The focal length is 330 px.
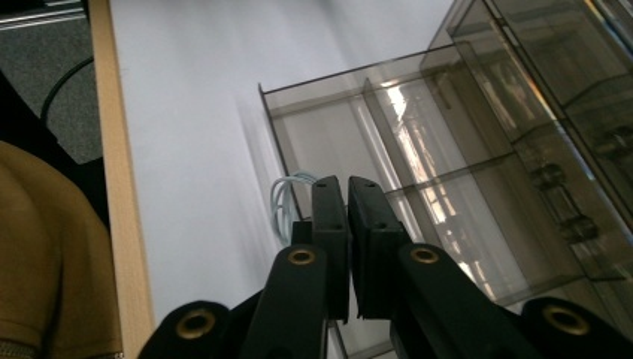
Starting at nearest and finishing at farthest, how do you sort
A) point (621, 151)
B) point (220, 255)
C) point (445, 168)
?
1. point (621, 151)
2. point (220, 255)
3. point (445, 168)

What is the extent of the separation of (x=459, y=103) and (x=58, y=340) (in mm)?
292

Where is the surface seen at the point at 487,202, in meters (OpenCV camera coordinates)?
(0.104, 0.014, 0.196)

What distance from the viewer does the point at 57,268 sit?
0.205 meters

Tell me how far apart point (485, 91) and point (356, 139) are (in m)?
0.076

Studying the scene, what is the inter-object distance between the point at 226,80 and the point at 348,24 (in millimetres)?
98

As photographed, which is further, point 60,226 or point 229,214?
point 60,226

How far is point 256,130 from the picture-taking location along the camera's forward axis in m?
0.202

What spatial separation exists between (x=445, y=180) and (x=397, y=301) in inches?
5.73

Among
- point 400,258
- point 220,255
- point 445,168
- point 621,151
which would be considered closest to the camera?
point 400,258

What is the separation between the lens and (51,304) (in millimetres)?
188

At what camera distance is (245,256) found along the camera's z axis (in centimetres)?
17.7

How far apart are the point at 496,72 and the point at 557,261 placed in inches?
4.39

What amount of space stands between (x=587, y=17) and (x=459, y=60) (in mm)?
78

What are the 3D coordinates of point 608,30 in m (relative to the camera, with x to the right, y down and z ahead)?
(0.105, -0.053, 0.116)

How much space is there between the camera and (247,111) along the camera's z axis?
8.12 inches

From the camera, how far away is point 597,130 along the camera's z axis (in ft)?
0.408

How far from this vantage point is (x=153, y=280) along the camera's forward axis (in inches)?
6.68

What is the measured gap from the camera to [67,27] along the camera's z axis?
962 mm

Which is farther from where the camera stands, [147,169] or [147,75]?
[147,75]

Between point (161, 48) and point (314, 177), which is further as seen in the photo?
point (161, 48)

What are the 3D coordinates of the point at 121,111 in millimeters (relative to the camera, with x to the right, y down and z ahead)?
(-127, -44, 211)

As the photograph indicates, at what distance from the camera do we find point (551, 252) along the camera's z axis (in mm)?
185
